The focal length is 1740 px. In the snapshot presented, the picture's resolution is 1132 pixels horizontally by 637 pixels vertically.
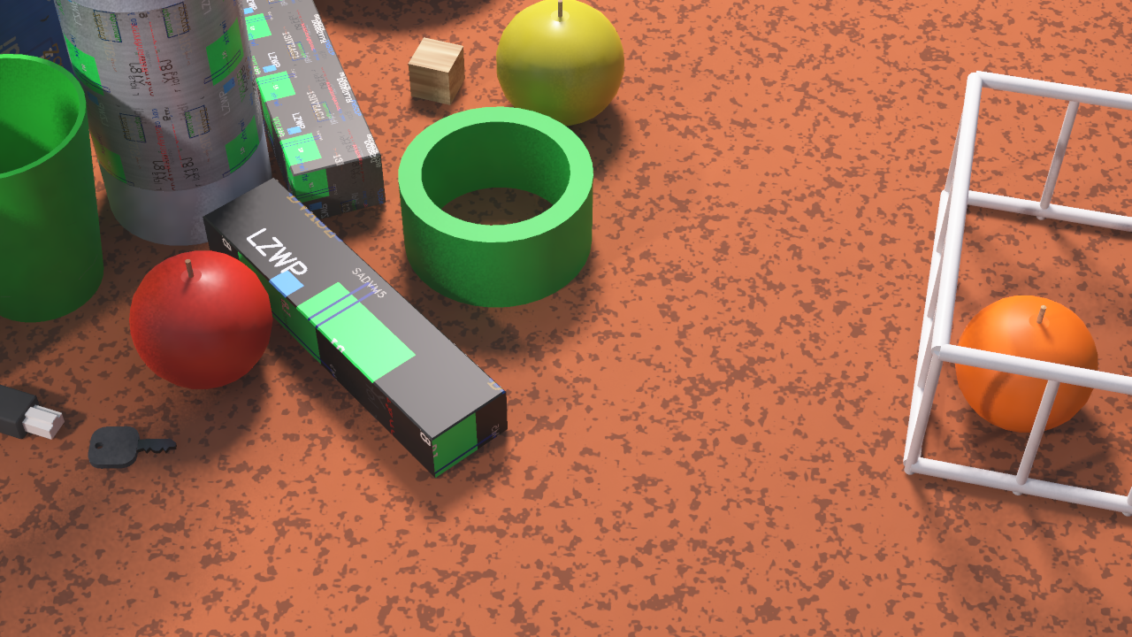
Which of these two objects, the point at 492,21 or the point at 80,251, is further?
the point at 492,21

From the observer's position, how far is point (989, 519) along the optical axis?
31.64 inches

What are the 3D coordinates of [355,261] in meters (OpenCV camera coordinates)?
(-0.105, -0.028, 0.869)

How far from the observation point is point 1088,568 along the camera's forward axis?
30.95 inches

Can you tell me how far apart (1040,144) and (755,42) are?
17.6 cm

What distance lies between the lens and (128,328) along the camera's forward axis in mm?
879

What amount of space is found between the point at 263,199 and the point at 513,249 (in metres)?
0.138

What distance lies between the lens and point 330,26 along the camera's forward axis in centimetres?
103.7

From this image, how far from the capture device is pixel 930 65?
1015mm

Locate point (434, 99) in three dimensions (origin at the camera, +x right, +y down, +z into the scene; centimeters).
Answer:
(-7.5, -12.5, 99.2)

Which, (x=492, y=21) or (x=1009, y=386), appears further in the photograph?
(x=492, y=21)

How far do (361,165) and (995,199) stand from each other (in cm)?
33.7

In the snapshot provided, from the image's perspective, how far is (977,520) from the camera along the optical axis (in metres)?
0.803

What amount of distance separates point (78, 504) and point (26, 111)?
0.665ft

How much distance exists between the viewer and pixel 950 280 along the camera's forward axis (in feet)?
2.557

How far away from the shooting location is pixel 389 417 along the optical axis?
0.824m

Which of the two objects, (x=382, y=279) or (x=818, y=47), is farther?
(x=818, y=47)

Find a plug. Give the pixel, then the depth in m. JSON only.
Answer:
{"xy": [26, 415], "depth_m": 0.827}

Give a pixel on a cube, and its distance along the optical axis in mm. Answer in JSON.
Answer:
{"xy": [437, 71], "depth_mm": 975}
